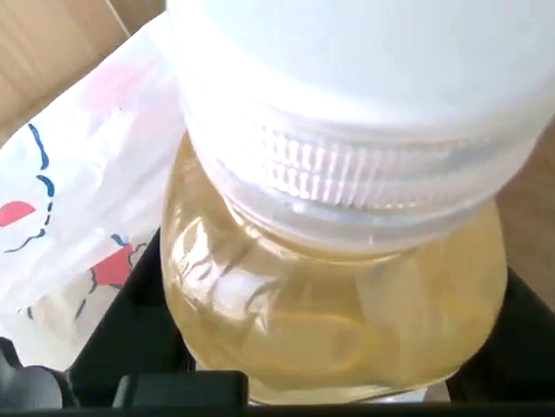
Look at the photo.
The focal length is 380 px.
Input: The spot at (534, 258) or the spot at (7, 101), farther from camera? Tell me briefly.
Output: The spot at (7, 101) is the more distant one.
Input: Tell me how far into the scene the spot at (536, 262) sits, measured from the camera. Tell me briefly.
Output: I'd say 21.5 cm.
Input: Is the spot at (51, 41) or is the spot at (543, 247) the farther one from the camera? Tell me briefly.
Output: The spot at (51, 41) is more distant.
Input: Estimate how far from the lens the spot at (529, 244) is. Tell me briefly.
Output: It's about 22.2 cm away.
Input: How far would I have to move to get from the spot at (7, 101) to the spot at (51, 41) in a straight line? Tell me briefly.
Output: Around 9.3 cm.
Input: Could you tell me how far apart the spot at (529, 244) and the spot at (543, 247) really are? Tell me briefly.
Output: My estimate is 0.7 cm.
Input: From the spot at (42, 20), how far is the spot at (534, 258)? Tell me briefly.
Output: About 53.6 cm apart.
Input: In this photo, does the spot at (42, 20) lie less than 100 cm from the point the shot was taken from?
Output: Yes
